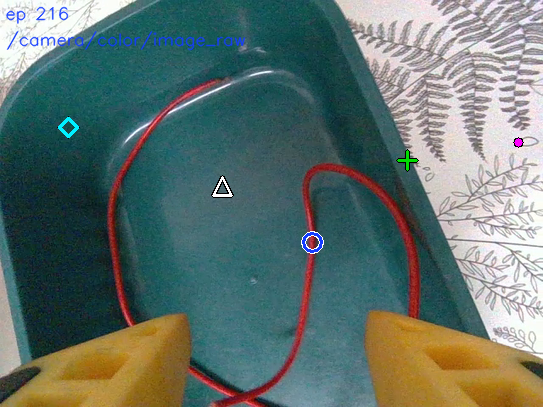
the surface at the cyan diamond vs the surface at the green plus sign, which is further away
The surface at the cyan diamond.
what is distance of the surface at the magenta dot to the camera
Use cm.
15.6 centimeters.
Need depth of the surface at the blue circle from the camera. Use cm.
17.0 centimeters.
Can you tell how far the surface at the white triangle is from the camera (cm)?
18.5 centimeters.
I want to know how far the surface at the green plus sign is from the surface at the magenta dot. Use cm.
9.2 centimeters.
